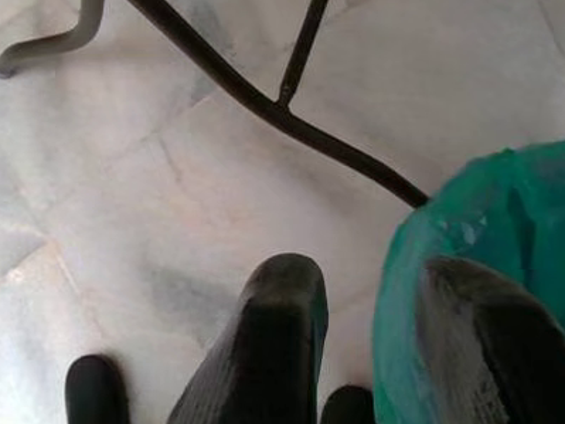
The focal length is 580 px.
[INFO] nearer to lens (point (200, 44) / point (23, 295)): Point (200, 44).
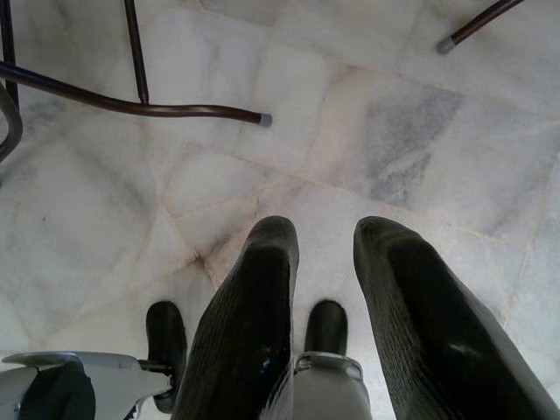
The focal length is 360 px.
[INFO] nearer to lens (point (131, 297) / the dark metal table legs at (143, 110)): The dark metal table legs at (143, 110).
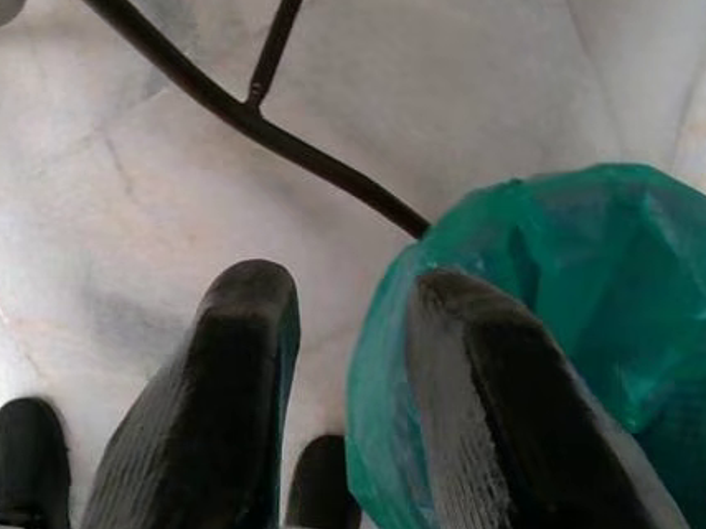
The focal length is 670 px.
[INFO] nearer to lens (point (691, 486) / point (10, 313)): Point (691, 486).
